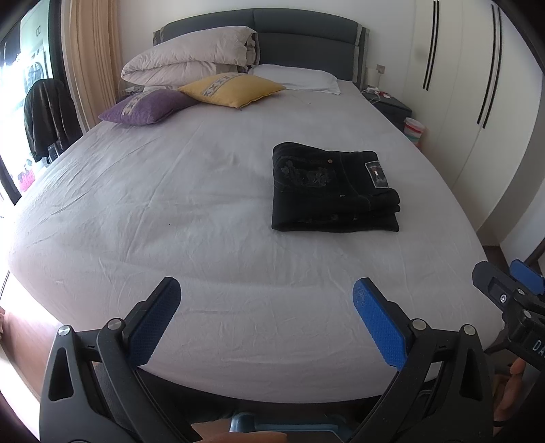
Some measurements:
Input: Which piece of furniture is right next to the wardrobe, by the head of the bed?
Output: a dark bedside table
Input: distance between the purple cushion at <146, 107> and the yellow cushion at <232, 89> in mm? Digits only.
Output: 425
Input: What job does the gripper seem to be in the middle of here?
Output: It seems to be folding clothes in a bedroom.
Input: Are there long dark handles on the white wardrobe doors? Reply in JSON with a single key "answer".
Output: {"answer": "yes"}
Input: Calculate the distance from the spot at <128, 244> to the white pillow at <296, 77>. I need it in mm. Digits only.
Output: 1563
Input: Work out how far the purple cushion at <146, 107> is from the camera's viewpoint. I need it in mm. Digits only.
Output: 747
Input: What's the distance to the white bed sheet at <191, 211> from the camera position in mm? Digits only.
Output: 412
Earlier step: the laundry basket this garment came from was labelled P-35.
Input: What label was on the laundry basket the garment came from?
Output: The laundry basket was labelled P-35.
